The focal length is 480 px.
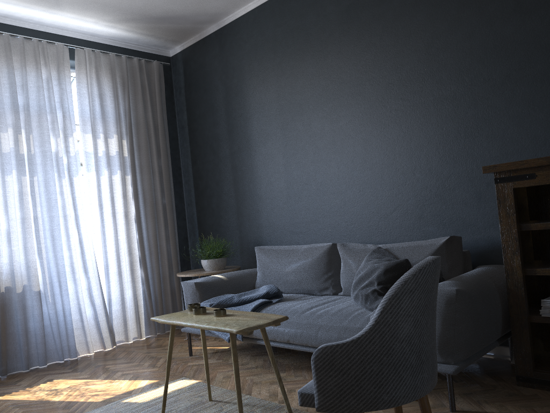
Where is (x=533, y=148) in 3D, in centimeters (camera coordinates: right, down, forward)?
(150, -38, 277)

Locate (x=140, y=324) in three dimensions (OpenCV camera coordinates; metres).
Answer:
(-1.29, 1.06, 4.57)

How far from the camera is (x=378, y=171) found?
3.52 meters

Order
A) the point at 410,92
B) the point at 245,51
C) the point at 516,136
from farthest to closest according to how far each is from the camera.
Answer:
the point at 245,51 → the point at 410,92 → the point at 516,136

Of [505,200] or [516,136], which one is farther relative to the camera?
[516,136]

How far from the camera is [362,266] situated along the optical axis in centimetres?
299

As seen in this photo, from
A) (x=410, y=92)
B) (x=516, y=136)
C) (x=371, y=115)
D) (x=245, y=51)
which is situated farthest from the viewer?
(x=245, y=51)

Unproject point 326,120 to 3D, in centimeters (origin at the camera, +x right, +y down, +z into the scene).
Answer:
(41, -75, 384)

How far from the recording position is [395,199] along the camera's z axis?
3.43 m

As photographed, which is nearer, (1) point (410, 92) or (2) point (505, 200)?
(2) point (505, 200)

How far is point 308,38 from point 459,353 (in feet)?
8.98

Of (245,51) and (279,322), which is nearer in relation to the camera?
(279,322)

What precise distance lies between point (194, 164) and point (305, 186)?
1596 mm

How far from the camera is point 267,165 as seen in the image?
4.34 meters

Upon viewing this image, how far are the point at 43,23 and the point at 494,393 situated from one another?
459 cm

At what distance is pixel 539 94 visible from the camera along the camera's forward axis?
273 centimetres

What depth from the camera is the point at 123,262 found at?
4506 mm

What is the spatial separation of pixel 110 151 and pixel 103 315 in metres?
1.52

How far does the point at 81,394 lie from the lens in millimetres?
3091

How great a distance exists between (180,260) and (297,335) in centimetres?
262

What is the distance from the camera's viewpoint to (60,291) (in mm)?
4078

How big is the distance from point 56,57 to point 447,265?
12.2 ft

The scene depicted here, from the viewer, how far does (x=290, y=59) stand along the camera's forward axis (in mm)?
4070
